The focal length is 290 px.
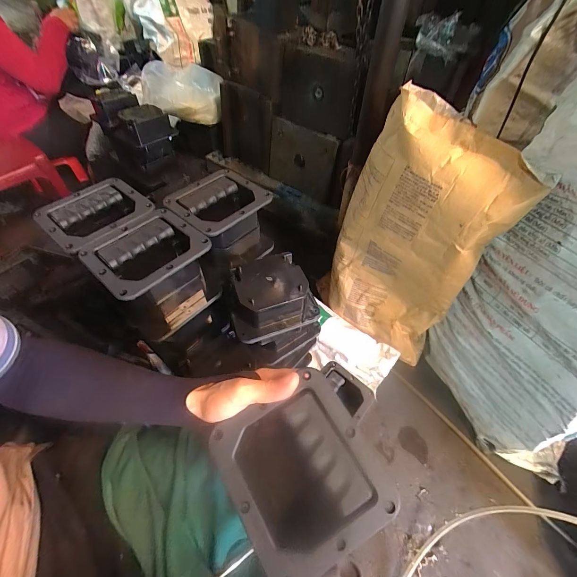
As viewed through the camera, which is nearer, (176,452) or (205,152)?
(176,452)

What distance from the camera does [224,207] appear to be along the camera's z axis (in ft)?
1.906

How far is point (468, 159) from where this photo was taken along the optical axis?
1.776 feet

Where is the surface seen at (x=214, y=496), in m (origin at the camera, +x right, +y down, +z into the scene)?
(-0.080, 0.224, 0.315)

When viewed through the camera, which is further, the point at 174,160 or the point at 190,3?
the point at 190,3

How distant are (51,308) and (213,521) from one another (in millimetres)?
639

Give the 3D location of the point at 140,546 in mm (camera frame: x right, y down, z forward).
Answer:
(-160, 279, 318)

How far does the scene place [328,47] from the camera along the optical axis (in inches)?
40.69

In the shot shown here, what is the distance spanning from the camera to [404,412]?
829mm

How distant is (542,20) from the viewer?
22.53 inches

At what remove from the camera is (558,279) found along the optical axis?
530 mm

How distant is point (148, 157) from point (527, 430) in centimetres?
130.8

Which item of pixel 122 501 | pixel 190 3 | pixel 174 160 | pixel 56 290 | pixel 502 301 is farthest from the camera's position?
pixel 190 3

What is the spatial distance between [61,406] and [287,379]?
28.4cm

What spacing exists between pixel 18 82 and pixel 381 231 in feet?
5.183

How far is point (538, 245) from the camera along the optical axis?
21.55 inches

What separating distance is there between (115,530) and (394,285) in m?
0.738

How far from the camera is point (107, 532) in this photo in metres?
0.327

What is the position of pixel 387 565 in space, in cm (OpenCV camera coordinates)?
(21.1, 59.0, 62.4)

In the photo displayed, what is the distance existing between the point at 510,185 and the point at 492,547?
2.484 ft

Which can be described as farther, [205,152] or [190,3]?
[190,3]

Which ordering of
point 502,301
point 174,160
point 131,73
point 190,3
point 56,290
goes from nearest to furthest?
point 502,301, point 56,290, point 174,160, point 131,73, point 190,3

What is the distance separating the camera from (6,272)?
73.1 cm
